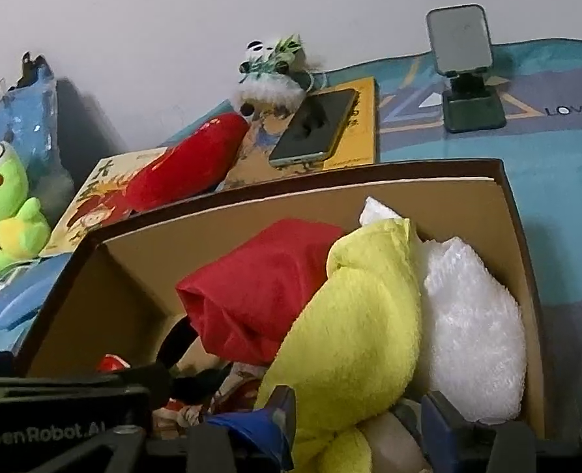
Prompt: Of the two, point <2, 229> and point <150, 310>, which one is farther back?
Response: point <2, 229>

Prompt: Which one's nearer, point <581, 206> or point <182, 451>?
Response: point <182, 451>

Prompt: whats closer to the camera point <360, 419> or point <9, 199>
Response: point <360, 419>

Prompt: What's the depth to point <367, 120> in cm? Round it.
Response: 55

